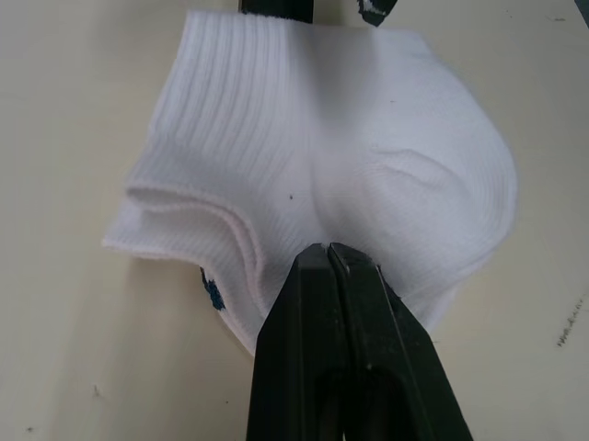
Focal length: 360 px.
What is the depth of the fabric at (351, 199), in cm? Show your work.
Real span ≈ 9.3 cm
Endpoints: (150, 125), (491, 251)
Span in pixels = sqrt((491 - 150)^2 + (251 - 125)^2) = 364 px
Depth = focal length * real span / span in pixels = 360 * 9.3 / 364 = 9.2 cm
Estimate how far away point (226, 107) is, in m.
0.097
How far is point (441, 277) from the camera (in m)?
0.087
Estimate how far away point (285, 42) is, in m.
0.111
